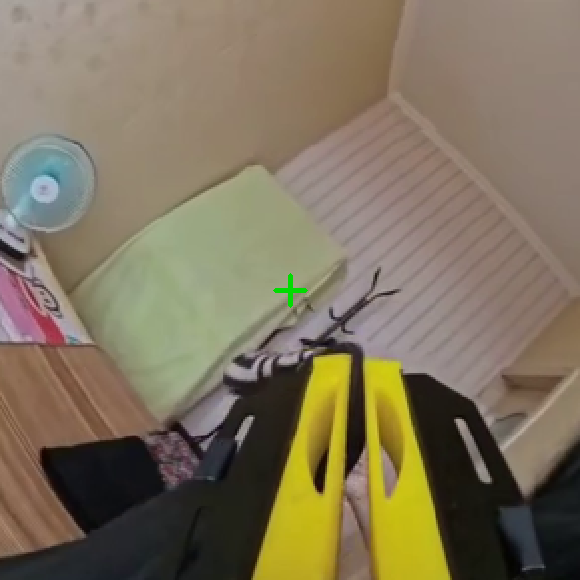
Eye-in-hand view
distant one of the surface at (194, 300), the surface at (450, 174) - the surface at (450, 174)
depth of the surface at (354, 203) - 3.37 m
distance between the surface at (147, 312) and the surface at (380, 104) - 2.82 m
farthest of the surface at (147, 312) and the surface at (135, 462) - the surface at (147, 312)
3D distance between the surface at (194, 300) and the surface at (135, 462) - 1.70 m
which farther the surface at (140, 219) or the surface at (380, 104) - the surface at (380, 104)
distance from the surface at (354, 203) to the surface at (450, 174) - 0.99 m
